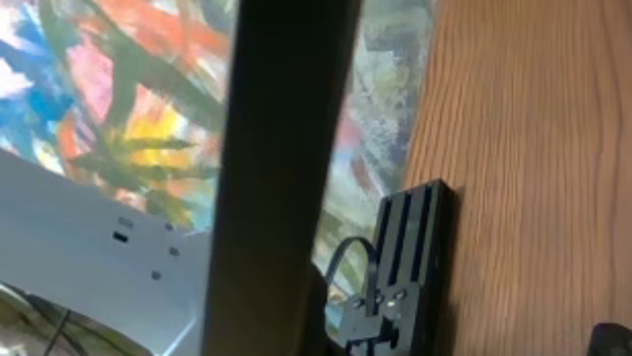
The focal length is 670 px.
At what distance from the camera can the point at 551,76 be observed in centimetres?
57.2

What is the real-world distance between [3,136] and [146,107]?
410 millimetres

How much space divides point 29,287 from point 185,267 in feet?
0.259

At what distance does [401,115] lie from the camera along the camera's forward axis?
1018 millimetres

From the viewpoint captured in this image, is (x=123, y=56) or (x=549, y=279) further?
(x=123, y=56)

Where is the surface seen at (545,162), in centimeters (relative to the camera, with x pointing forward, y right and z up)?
(51.5, 16.5, 1.2)

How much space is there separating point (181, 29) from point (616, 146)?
696mm

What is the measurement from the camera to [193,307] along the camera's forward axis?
33.5cm

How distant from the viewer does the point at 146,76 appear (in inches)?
43.50

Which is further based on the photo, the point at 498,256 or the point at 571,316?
the point at 498,256

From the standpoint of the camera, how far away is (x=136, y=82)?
112.4cm

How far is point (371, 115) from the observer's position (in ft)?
3.397

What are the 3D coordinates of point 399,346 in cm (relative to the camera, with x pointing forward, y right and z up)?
(45.7, 5.4, -11.2)

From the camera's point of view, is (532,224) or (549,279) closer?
(549,279)

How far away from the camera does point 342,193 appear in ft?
3.921

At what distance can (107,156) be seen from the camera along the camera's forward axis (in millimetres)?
1314

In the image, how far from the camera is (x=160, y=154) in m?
1.263

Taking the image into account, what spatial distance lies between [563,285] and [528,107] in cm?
17.8

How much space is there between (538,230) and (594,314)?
80 millimetres

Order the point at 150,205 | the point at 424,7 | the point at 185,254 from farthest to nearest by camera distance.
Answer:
1. the point at 150,205
2. the point at 424,7
3. the point at 185,254

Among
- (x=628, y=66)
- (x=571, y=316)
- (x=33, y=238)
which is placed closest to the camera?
(x=33, y=238)

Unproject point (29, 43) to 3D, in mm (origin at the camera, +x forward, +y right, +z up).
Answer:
(1110, -506, 237)

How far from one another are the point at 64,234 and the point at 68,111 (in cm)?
99.6
